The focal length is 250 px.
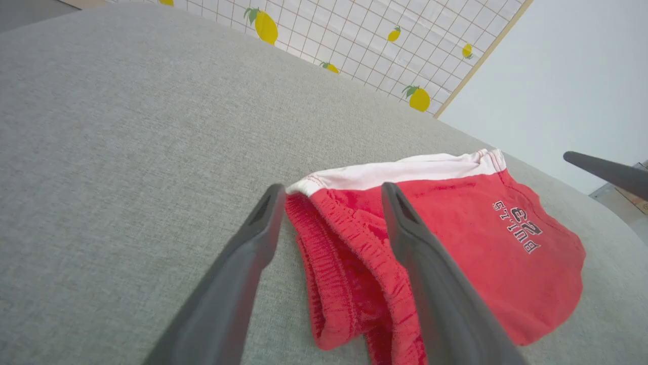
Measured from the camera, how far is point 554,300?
204mm

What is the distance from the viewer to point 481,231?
0.234 meters

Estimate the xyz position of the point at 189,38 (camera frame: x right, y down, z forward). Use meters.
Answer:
(-0.162, -0.164, 0.296)

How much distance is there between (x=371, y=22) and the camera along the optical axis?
76.4 cm

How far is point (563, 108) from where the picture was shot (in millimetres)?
1002

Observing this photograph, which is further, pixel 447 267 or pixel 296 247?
pixel 296 247

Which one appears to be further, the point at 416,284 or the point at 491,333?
the point at 416,284

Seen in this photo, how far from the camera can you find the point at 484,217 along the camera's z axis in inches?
9.85

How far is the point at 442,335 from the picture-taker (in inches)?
2.38

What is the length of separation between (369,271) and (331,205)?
1.86 inches

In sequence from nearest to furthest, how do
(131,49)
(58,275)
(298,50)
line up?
(58,275), (131,49), (298,50)

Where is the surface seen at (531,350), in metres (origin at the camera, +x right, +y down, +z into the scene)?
(0.163, 0.138, 0.181)

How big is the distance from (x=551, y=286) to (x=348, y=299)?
0.211 metres

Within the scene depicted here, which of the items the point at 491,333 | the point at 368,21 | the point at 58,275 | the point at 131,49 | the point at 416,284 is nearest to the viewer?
the point at 491,333

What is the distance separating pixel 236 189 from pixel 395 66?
825 mm

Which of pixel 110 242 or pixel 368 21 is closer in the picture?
pixel 110 242

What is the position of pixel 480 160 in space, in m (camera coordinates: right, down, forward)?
(0.206, -0.016, 0.318)

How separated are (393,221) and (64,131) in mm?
220

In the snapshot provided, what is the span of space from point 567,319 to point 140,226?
358mm

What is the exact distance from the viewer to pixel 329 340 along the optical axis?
132 millimetres

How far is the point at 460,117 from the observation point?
1.096 metres

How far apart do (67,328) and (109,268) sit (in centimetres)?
2.9

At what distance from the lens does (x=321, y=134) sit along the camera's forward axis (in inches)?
9.94
